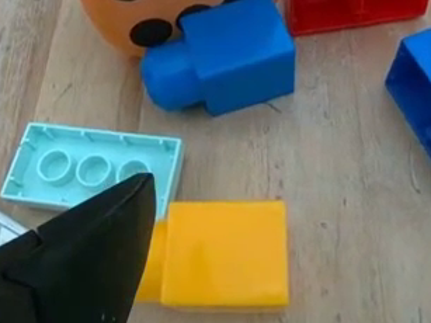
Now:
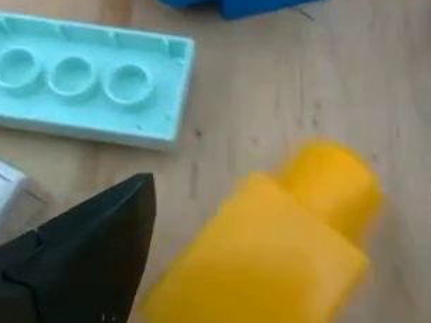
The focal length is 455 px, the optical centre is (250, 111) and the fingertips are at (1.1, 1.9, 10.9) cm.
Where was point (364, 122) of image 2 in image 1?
[317, 197]
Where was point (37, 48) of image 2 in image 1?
[69, 149]
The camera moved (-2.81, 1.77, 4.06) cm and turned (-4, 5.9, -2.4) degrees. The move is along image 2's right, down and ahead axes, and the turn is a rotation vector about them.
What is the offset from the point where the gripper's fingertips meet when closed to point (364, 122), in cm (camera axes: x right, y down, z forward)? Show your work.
Same point in image 1: (317, 197)
Lens distortion: small
Without the rotation = (317, 197) rotated by (4, -5.9, 2.4) degrees = (266, 166)
Disparity in x = 266 - 364 = -98 px
Pixels from centre = 266 - 250 = 16 px
Depth = (focal length * move right - pixels from centre * move ahead) / disparity = (455 * (-2.81) - 16 * 4.06) / (-98) = (-1278.55 - 64.96) / (-98) = -1343.51 / (-98) = 13.7 cm
Right of the camera = (x - centre x) * depth / focal length = (364 - 250) * 13.7 / 455 = 3.4 cm
Down from the camera = (y - centre y) * depth / focal length = (122 - 111) * 13.7 / 455 = 0.3 cm
Offset = (right, down, depth) - fingertips = (3.4, 0.3, 13.7) - (1.1, 1.9, 10.9) = (2.3, -1.6, 2.8) cm
Is that point where the fingertips would close? no
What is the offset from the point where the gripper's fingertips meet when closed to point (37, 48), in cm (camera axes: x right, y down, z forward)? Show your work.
Same point in image 1: (69, 149)
Lens distortion: small
Without the rotation = (69, 149) rotated by (4, -5.9, 2.4) degrees = (12, 109)
Disparity in y = 109 - 48 = 61 px
Pixels from centre = 109 - 111 = -2 px
Depth = (focal length * move down - pixels from centre * move ahead) / disparity = (455 * 1.77 - (-2) * 4.06) / 61 = (805.35 - (-8.12)) / 61 = 813.47 / 61 = 13.3 cm
Right of the camera = (x - centre x) * depth / focal length = (37 - 250) * 13.3 / 455 = -6.2 cm
Down from the camera = (y - centre y) * depth / focal length = (48 - 111) * 13.3 / 455 = -1.8 cm
Offset = (right, down, depth) - fingertips = (-6.2, -1.8, 13.3) - (1.1, 1.9, 10.9) = (-7.3, -3.7, 2.4) cm
Is that point where the fingertips would close? no
